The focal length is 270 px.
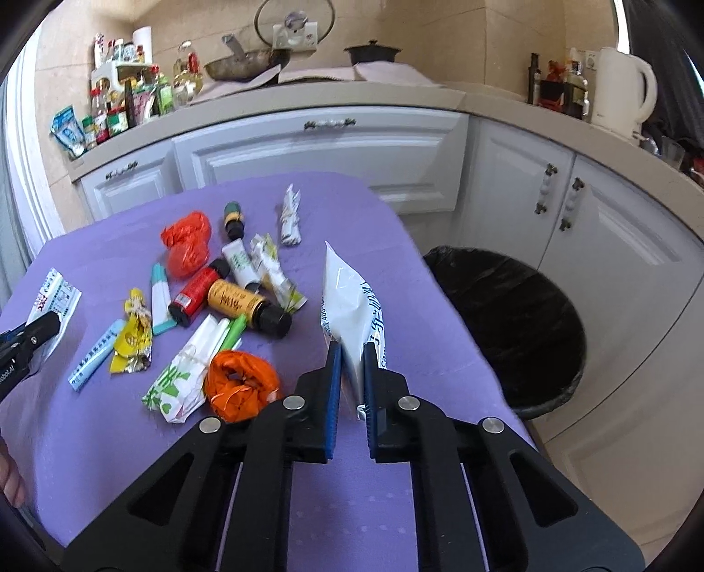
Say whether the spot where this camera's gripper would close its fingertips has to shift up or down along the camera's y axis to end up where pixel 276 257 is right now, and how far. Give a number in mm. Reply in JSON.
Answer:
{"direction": "up", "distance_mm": 60}

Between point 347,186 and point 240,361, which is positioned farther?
point 347,186

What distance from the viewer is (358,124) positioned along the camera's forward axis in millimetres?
579

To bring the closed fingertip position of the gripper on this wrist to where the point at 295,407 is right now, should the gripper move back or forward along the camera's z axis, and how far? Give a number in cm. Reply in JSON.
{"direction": "back", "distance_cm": 5.6}

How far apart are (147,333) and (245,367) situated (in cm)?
11.3

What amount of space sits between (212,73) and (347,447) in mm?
1028

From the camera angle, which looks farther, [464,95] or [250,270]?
[464,95]

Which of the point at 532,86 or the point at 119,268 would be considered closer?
the point at 119,268

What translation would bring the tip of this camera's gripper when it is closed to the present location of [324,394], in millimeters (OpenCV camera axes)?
(-10, -1, -47)

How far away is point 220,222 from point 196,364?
9.50 inches

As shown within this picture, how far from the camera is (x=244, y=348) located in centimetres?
17.4

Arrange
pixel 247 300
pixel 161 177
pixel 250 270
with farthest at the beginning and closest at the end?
pixel 161 177 > pixel 250 270 > pixel 247 300

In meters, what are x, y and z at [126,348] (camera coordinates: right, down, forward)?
(-0.174, 0.050, 0.150)

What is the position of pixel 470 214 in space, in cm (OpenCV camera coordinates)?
(36.4, -21.4, 76.9)

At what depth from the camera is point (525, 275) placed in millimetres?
368

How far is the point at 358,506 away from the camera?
9.9 cm

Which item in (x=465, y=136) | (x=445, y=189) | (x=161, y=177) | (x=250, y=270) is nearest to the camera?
(x=250, y=270)

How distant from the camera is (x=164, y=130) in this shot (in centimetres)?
48.2

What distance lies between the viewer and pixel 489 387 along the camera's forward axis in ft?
0.47

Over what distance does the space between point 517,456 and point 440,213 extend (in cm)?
87.7

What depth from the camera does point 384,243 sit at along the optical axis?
26.5 centimetres

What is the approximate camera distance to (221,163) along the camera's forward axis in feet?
1.85

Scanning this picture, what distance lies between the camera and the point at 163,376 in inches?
4.95

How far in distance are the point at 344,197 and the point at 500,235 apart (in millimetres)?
506

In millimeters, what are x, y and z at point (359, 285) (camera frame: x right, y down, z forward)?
(3, 1, 140)

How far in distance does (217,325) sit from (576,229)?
60.5cm

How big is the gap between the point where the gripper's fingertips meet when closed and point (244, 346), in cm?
9.0
